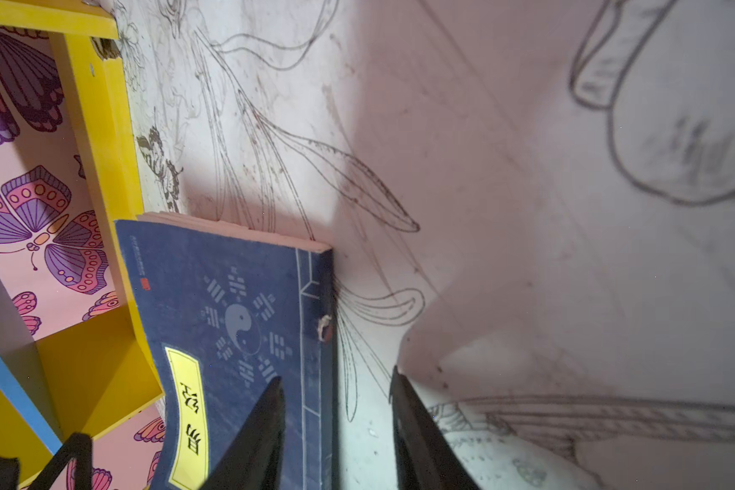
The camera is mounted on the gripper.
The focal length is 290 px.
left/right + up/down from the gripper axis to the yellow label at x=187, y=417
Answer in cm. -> Left by 9.6 cm, then down by 9.9 cm.
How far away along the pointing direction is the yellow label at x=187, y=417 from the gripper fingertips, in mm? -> 54 mm.
